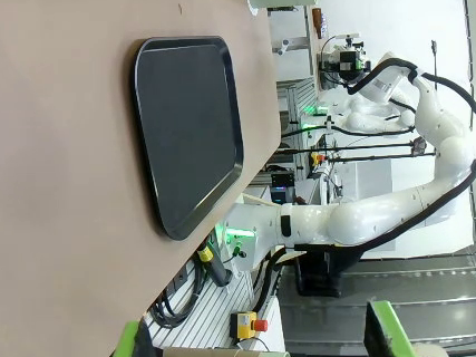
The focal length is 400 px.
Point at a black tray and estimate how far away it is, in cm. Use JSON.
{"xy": [182, 77], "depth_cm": 56.7}
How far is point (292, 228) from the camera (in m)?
1.040
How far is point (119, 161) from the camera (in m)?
0.417
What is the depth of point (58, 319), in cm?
30.5
